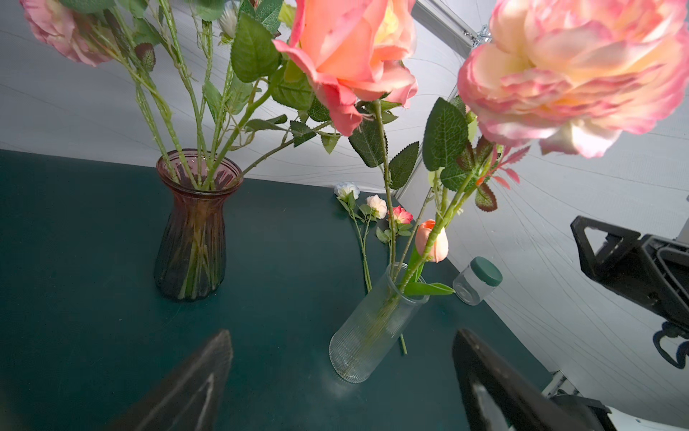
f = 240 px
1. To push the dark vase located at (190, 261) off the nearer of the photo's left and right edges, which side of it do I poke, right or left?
Right
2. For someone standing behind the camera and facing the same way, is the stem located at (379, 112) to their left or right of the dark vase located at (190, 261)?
Right
